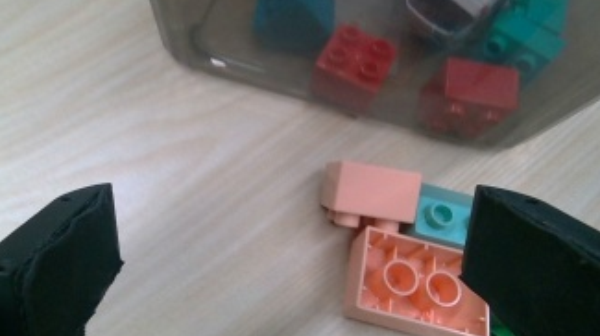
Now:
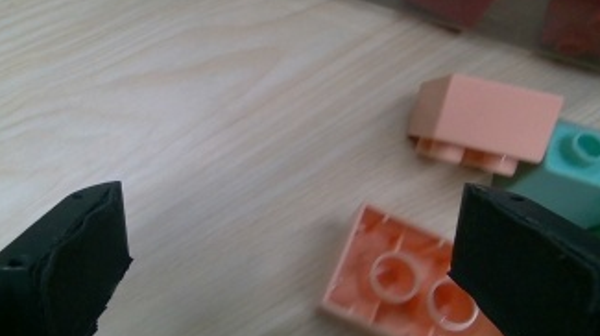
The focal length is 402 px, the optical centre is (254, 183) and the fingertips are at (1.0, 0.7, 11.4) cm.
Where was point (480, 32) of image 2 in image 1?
[372, 116]
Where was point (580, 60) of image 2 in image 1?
[446, 135]
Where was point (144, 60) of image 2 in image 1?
[99, 153]
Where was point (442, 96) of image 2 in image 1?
[337, 178]
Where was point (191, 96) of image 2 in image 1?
[140, 184]
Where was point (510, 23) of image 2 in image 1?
[394, 108]
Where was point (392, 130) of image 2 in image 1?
[307, 201]
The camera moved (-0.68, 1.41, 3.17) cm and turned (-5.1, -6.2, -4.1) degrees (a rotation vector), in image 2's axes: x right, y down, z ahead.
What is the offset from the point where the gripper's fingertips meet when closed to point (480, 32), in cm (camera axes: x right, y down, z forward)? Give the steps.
Match in image 1: (372, 116)
Lens distortion: small
Corrected for the turn = (372, 116) rotated by (5.1, 6.2, 4.1) degrees = (430, 86)
Shift in y = 86 - 32 = 54 px
Pixels from centre = 86 - 183 = -97 px
Depth = (focal length * move down - pixels from centre * move ahead) / shift = (402 * 1.41 - (-97) * 3.17) / 54 = (566.82 - (-307.49)) / 54 = 874.31 / 54 = 16.2 cm
Right of the camera = (x - centre x) * depth / focal length = (480 - 254) * 16.2 / 402 = 9.1 cm
Down from the camera = (y - centre y) * depth / focal length = (32 - 183) * 16.2 / 402 = -6.1 cm
From the fingertips = (right, down, depth) - fingertips = (9.1, -6.1, 16.2) - (1.0, 0.7, 11.4) = (8.1, -6.8, 4.8) cm
Between the fingers? no
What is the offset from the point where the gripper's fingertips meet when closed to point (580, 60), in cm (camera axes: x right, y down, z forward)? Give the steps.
Match in image 1: (446, 135)
Lens distortion: small
Corrected for the turn = (446, 135) rotated by (5.1, 6.2, 4.1) degrees = (510, 111)
Shift in x = 510 - 580 = -70 px
Pixels from centre = 510 - 254 = 256 px
Depth = (focal length * move right - pixels from centre * move ahead) / shift = (402 * (-0.68) - 256 * 3.17) / (-70) = (-273.36 - 811.52) / (-70) = -1084.88 / (-70) = 15.5 cm
Right of the camera = (x - centre x) * depth / focal length = (580 - 254) * 15.5 / 402 = 12.6 cm
Down from the camera = (y - centre y) * depth / focal length = (60 - 183) * 15.5 / 402 = -4.7 cm
From the fingertips = (right, down, depth) - fingertips = (12.6, -4.7, 15.5) - (1.0, 0.7, 11.4) = (11.6, -5.4, 4.1) cm
Between the fingers? no
